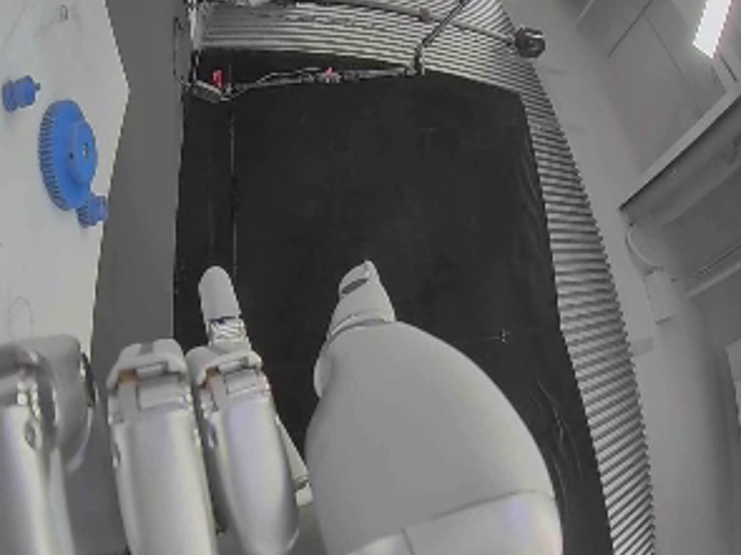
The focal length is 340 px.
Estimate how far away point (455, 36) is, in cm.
137.5
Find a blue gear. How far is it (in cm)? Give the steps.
Position in the image: (64, 141)
Endpoints: (67, 101), (67, 209)
Span in pixels = 209 - 101 = 108 px
True span ~ 5.9 cm
Depth = focal length * true span / span in pixels = 340 * 5.9 / 108 = 18.6 cm
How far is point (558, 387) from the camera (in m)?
1.052
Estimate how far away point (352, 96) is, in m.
1.016
